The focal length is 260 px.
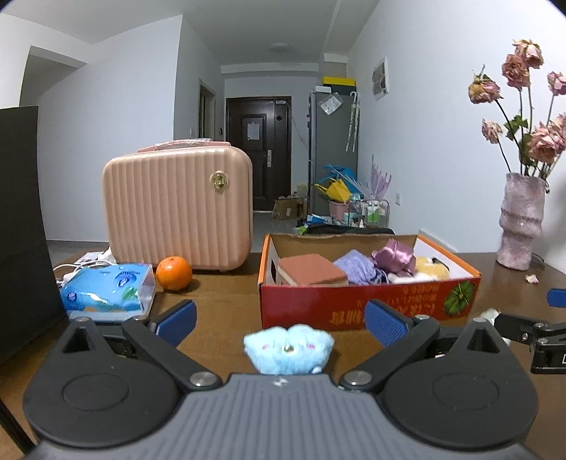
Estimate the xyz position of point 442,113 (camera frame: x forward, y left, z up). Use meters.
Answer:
(1.096, -0.848, 0.651)

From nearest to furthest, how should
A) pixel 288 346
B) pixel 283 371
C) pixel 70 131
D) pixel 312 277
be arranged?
pixel 283 371 → pixel 288 346 → pixel 312 277 → pixel 70 131

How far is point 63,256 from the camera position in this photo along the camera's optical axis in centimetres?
246.9

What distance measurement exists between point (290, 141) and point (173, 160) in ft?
14.234

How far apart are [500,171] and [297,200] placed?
3564 millimetres

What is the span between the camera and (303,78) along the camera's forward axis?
4068 millimetres

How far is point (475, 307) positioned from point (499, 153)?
0.772 m

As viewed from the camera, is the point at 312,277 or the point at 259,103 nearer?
the point at 312,277

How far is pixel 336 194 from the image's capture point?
260.0cm

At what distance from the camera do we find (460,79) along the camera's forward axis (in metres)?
0.870

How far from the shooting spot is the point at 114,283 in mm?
315

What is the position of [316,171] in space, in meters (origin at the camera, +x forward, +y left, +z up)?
(2.905, -0.385, 0.737)

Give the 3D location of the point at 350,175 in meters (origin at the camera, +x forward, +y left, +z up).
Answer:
(2.503, -0.671, 0.603)

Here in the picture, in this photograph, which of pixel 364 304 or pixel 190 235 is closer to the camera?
pixel 364 304

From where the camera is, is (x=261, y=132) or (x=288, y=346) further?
(x=261, y=132)

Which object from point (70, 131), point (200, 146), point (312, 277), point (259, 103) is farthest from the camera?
point (259, 103)

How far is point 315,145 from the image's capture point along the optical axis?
281.9 centimetres

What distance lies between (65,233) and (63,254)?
313mm

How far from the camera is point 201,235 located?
461 mm

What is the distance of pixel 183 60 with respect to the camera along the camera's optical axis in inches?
89.66

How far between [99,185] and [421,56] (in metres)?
3.278

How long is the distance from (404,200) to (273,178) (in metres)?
3.239

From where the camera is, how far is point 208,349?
28.7cm
